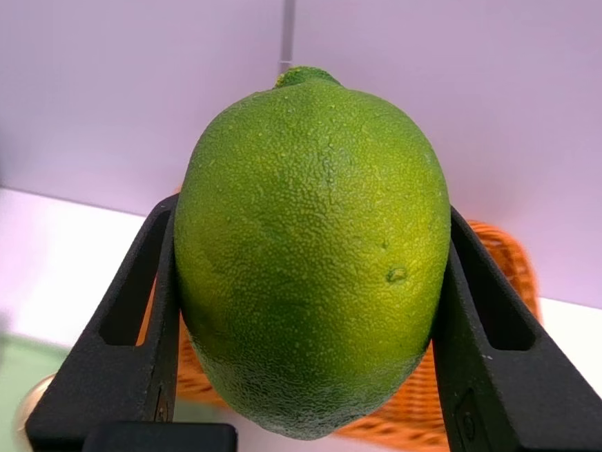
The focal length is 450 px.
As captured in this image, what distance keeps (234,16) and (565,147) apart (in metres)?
0.249

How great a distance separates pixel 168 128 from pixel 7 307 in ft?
0.757

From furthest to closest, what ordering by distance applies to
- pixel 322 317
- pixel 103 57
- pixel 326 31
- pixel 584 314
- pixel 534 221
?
pixel 584 314, pixel 534 221, pixel 103 57, pixel 326 31, pixel 322 317

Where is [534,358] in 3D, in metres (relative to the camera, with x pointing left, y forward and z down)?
(-0.044, 0.089, 0.025)

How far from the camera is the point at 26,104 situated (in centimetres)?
39.0

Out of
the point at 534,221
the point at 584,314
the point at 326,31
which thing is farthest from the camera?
the point at 584,314

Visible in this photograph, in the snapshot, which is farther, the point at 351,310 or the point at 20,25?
the point at 20,25

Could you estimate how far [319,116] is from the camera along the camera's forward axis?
94 millimetres

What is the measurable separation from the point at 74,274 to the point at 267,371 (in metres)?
0.407

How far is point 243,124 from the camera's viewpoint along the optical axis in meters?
0.096

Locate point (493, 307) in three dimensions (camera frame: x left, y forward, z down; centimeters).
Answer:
(-4.3, 10.4, 1.8)

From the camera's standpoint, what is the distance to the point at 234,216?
9.0 cm

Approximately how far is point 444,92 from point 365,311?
26.5 centimetres

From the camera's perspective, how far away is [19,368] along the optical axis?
0.364 meters

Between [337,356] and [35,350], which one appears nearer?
[337,356]

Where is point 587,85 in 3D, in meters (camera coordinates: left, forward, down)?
(-0.179, 0.300, -0.088)

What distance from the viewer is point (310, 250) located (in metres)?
0.087

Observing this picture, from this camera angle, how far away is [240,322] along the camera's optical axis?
3.67 inches

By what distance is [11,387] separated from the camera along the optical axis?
352 millimetres

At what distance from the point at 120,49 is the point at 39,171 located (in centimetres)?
20.8

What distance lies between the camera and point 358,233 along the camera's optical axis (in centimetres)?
8.8

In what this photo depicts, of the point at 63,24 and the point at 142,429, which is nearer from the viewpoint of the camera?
the point at 142,429

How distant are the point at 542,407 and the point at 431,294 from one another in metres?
0.030
